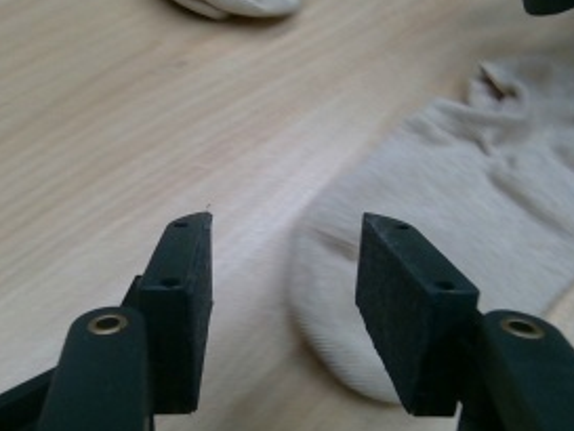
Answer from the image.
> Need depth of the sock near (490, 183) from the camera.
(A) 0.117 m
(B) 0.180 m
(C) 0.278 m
B
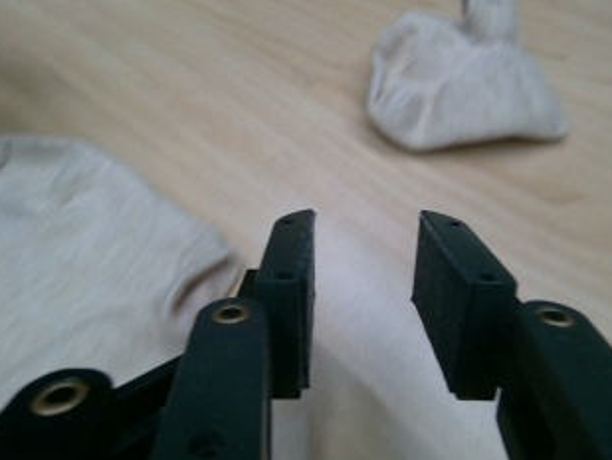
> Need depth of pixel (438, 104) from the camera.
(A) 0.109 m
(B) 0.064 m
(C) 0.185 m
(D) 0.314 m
C
